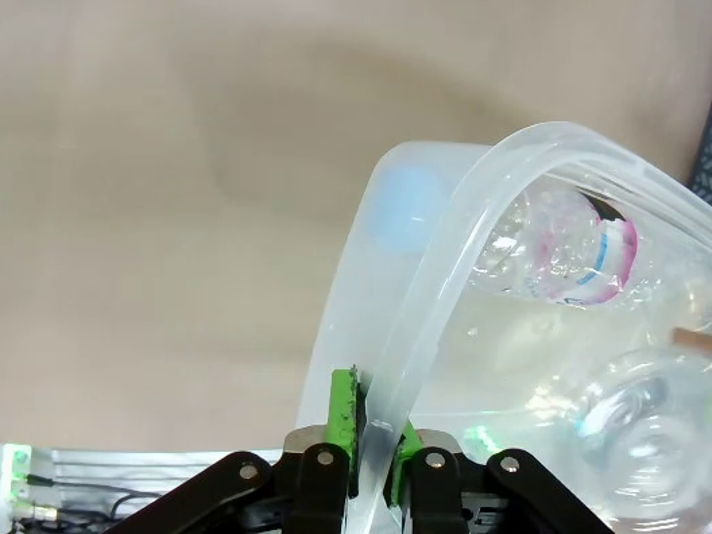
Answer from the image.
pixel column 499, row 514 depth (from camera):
10 centimeters
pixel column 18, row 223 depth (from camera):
24 centimeters
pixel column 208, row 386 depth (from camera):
35 centimeters
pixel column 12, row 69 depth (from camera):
20 centimeters
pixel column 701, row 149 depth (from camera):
44 centimeters
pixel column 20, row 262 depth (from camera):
25 centimeters
